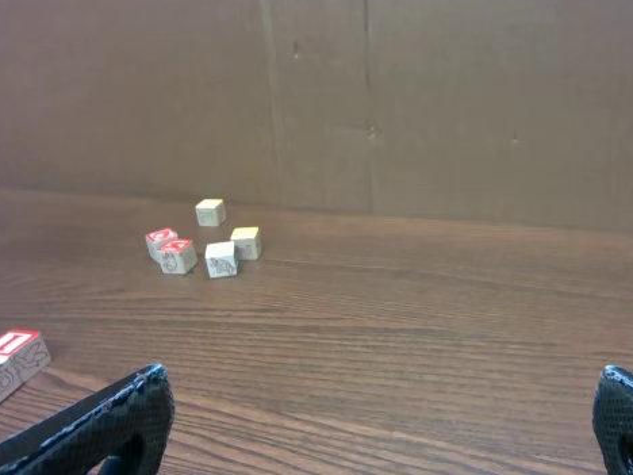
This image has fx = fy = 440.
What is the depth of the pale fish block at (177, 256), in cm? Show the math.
Actual span: about 3.9 cm
Edge pixels: (177, 240), (177, 274)
Span in pixels = 274 - 240 = 34 px
Distance = focal length * actual span / span in pixels = 440 * 3.9 / 34 = 50.5 cm
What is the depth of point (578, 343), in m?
0.384
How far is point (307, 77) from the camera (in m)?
0.596
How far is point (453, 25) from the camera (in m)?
0.525
